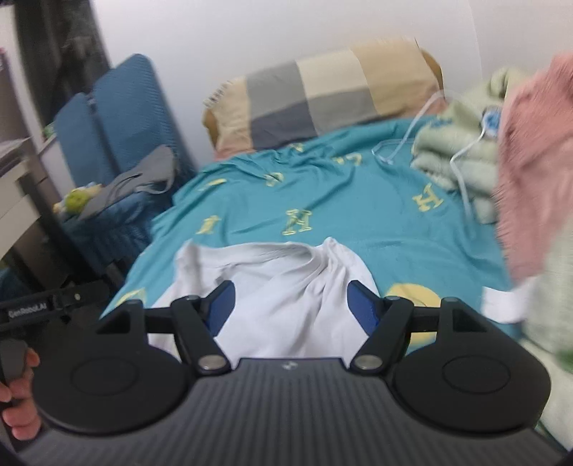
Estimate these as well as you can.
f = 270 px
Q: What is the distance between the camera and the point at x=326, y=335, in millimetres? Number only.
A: 218
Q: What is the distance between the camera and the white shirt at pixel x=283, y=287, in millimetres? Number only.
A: 298
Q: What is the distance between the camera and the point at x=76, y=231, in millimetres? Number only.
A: 864
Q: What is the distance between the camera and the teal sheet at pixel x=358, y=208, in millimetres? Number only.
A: 398
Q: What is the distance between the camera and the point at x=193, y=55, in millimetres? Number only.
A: 910
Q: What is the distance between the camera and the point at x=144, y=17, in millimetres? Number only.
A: 791
